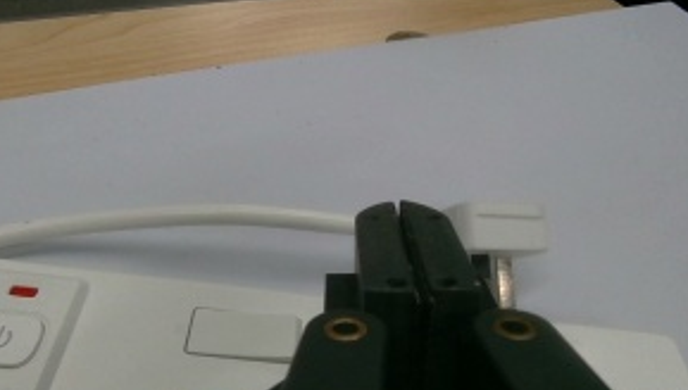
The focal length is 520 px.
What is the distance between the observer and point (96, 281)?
0.459 feet

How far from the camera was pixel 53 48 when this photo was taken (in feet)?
0.91

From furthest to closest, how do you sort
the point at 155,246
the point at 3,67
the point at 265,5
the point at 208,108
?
the point at 265,5 > the point at 3,67 > the point at 208,108 > the point at 155,246

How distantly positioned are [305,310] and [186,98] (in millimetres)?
137

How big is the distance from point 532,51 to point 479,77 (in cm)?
6.0

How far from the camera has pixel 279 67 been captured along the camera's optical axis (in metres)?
0.27

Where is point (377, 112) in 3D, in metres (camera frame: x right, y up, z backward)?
(0.017, 0.041, -0.260)

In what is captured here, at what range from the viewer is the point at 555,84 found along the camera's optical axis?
0.31m

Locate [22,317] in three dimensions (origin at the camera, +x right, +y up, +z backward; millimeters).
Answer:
(-80, -31, -126)

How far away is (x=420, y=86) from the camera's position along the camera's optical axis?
0.927 ft

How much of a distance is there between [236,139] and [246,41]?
0.12 meters

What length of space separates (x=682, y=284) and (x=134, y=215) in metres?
0.22

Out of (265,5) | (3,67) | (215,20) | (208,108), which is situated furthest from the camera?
(265,5)

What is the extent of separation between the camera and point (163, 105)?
0.763 ft

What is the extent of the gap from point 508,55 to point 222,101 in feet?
0.61

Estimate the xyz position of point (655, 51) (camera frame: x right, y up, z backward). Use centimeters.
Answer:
(22.6, 10.4, -37.7)

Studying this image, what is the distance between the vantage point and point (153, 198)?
0.20 meters

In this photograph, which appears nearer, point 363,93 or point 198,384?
point 198,384

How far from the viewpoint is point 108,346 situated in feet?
0.42

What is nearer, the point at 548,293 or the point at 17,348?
the point at 17,348

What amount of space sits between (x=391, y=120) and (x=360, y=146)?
2.8 centimetres

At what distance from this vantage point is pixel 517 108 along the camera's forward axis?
0.29m

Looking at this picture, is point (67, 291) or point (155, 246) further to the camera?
point (155, 246)
